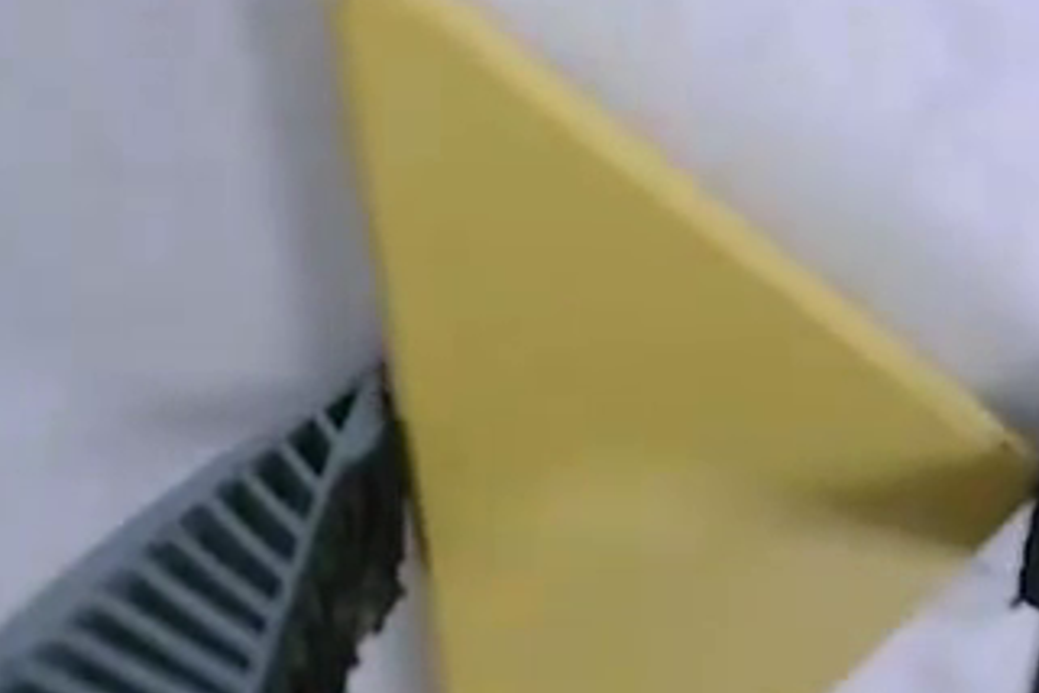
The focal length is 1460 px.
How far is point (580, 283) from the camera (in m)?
0.110
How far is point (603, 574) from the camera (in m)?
0.119
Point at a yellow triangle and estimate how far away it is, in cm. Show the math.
Location: (697, 484)
Endpoints: (407, 434), (909, 355)
Apparent span = sqrt((909 - 407)^2 + (434 - 355)^2) = 508 px
Actual span ≈ 3.9 cm
Distance = focal length * actual span / apparent span = 1460 * 3.9 / 508 = 11.2 cm
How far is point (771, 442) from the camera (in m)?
0.114
